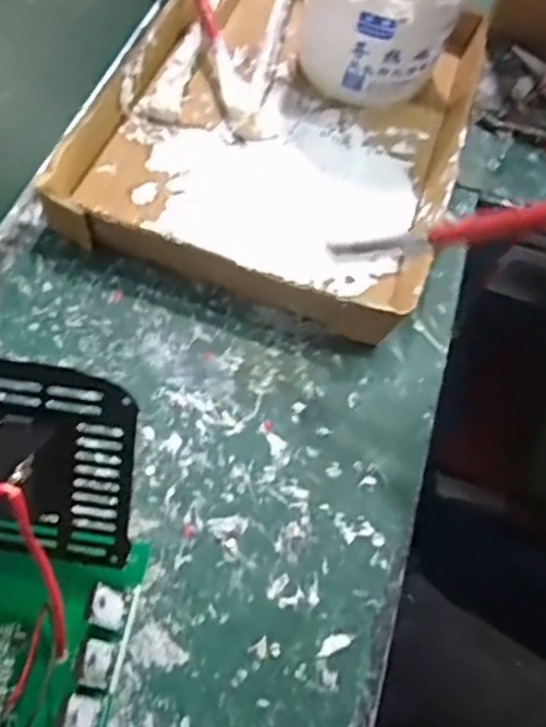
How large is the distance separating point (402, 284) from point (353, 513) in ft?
0.45

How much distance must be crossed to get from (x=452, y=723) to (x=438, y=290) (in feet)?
1.02

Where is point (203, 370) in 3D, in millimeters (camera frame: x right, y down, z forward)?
(-39, 3, 383)

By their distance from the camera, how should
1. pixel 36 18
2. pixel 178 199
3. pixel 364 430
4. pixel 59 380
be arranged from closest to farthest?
pixel 59 380 < pixel 364 430 < pixel 178 199 < pixel 36 18

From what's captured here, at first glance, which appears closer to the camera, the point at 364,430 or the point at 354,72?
the point at 364,430

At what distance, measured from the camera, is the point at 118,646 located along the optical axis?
31.6cm

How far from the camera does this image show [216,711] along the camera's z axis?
315mm

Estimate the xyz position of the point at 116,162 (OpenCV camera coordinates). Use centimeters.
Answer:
(-10.6, -13.6, 44.0)

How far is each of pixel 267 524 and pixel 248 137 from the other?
0.868ft

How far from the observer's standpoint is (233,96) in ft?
1.52

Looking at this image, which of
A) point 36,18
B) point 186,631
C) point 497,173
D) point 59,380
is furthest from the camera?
point 36,18

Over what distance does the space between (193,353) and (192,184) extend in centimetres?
12.7

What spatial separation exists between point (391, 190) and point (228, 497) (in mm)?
232

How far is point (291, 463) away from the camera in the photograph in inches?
14.39

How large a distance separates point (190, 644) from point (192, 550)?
4.1 cm

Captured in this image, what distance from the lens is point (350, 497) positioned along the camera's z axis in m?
0.36

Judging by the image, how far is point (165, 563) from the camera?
0.34m

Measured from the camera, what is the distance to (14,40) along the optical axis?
1.75 metres

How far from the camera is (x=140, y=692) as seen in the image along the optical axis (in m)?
0.32

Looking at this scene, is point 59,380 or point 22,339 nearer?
point 59,380

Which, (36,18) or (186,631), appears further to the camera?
(36,18)

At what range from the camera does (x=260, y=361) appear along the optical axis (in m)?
0.39

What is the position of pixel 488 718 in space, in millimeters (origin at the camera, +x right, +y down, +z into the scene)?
(149, 243, 501)
